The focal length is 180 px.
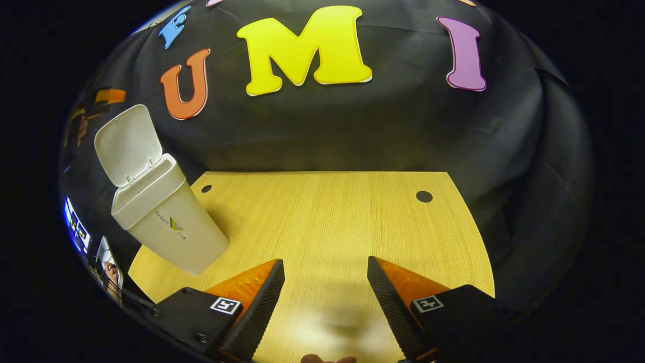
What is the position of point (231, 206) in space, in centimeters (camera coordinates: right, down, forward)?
(-32.2, 9.9, 57.3)

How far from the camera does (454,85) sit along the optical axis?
0.336 metres

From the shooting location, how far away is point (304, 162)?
641mm

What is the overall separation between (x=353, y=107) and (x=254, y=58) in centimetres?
35.0

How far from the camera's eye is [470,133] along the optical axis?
1.397 ft

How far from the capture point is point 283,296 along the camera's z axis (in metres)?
0.307

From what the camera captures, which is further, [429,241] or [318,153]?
[318,153]

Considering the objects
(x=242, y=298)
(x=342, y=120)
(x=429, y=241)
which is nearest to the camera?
(x=242, y=298)

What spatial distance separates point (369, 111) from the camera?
0.466m

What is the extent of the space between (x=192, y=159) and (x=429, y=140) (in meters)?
1.013

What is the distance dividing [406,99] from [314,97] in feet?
0.861

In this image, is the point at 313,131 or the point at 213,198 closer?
the point at 313,131

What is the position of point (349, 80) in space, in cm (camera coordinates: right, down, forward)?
(7.1, -30.8, 40.9)

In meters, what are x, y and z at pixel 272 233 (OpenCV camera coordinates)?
(-0.138, 0.163, 0.462)

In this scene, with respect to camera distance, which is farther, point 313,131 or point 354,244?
point 313,131

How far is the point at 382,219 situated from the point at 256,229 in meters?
0.357

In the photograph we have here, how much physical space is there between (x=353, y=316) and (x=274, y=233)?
12.46 inches

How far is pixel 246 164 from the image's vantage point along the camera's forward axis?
69.2 cm

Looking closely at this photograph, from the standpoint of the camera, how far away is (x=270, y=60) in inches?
15.38

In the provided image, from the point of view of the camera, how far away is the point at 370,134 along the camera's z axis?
522mm

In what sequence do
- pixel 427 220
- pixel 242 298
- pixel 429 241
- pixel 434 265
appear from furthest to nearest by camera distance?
1. pixel 427 220
2. pixel 429 241
3. pixel 434 265
4. pixel 242 298

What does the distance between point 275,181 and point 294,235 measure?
289mm

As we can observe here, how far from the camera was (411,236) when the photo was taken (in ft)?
1.316
